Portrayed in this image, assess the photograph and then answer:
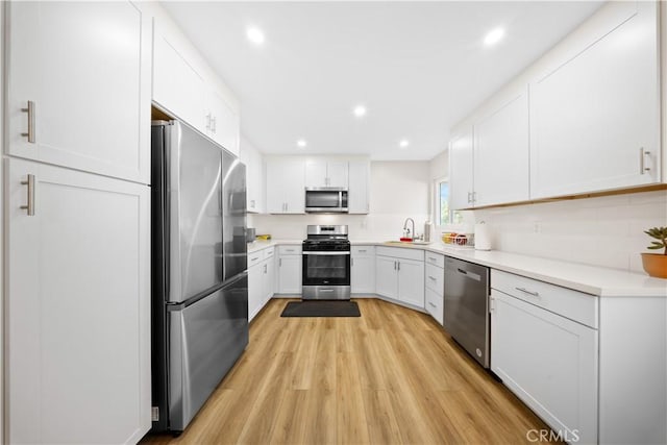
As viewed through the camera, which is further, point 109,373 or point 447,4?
point 447,4

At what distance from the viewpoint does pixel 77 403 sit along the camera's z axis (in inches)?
38.0

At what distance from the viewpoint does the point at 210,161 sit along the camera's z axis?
168 cm

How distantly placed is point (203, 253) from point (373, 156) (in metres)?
3.68

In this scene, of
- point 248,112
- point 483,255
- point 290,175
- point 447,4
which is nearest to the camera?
point 447,4

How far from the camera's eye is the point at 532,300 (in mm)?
1522

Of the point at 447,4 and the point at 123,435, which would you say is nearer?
the point at 123,435

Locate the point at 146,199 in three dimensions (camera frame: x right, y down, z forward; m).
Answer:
(-0.96, -0.12, 1.30)

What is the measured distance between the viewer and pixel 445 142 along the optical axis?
3852 mm

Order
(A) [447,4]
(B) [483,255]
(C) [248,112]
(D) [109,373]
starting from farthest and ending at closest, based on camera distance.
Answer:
(C) [248,112]
(B) [483,255]
(A) [447,4]
(D) [109,373]

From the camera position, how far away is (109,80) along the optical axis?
1.09m

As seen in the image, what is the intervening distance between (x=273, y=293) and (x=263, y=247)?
1.04 m

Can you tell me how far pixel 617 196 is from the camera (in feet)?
5.27

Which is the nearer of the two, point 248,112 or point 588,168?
point 588,168

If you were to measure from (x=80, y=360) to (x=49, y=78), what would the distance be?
3.33ft

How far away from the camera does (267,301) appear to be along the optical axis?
12.5 feet

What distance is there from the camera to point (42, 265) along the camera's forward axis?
842 mm

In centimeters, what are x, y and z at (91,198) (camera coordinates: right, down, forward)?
(-96, -10, 101)

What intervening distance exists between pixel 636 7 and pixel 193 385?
10.1 ft

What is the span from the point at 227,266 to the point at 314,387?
109cm

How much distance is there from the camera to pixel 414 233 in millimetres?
4797

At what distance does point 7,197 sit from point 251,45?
1599 mm

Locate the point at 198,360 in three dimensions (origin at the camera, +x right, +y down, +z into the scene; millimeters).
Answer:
(-815, 831, 1536)
